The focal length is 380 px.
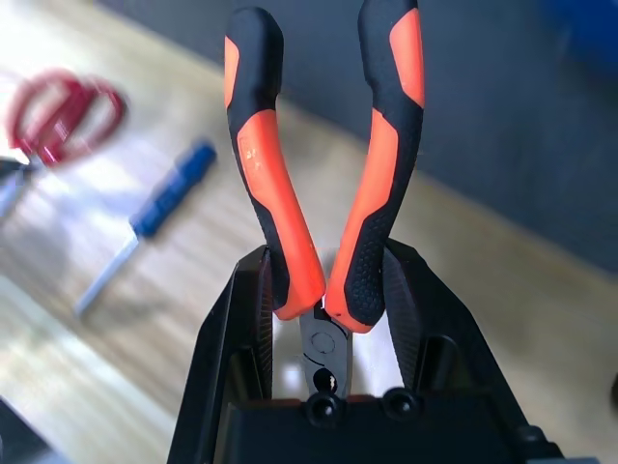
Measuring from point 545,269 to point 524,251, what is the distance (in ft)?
0.060

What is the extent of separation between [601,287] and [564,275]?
26 millimetres

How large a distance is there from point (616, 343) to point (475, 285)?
0.323 ft

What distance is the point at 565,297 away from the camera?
269mm

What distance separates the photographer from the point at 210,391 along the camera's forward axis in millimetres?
70

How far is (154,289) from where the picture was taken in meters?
0.267

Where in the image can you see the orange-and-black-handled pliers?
(370, 202)

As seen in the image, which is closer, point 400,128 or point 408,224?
point 400,128

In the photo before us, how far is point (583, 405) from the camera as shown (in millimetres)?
241

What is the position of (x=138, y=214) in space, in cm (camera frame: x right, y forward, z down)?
(-12.4, 28.5, -1.3)

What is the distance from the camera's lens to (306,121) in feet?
1.057

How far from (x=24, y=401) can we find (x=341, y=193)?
25.6cm

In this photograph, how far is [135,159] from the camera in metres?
0.306

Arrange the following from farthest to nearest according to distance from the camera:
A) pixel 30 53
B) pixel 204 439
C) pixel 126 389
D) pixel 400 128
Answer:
1. pixel 30 53
2. pixel 126 389
3. pixel 400 128
4. pixel 204 439

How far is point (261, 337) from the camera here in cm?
8.4

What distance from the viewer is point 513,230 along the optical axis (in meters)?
0.286

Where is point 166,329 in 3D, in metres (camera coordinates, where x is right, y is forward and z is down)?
(-0.093, 0.257, 0.066)

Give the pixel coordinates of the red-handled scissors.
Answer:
(61, 116)

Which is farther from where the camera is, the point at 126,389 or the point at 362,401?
the point at 126,389
